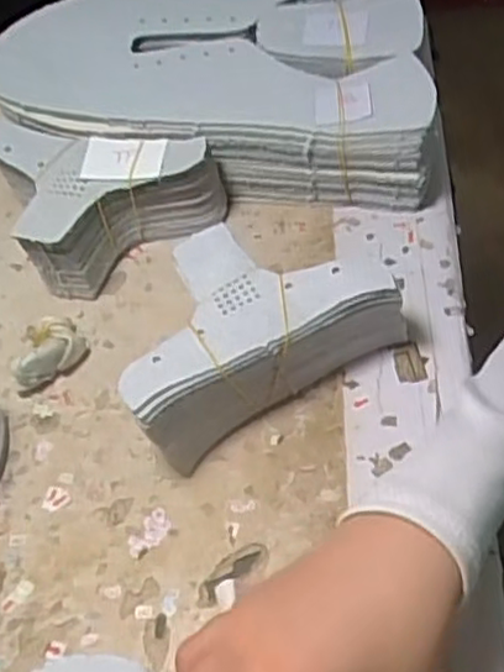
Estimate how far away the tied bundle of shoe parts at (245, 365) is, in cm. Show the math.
Edges: (134, 417), (381, 265)
Actual size ≈ 14.2 cm
Apparent size = sqrt((381 - 134)^2 + (417 - 265)^2) = 290 px
Focal length ≈ 810 px
Distance = focal length * actual size / apparent size = 810 * 14.2 / 290 = 39.7 cm
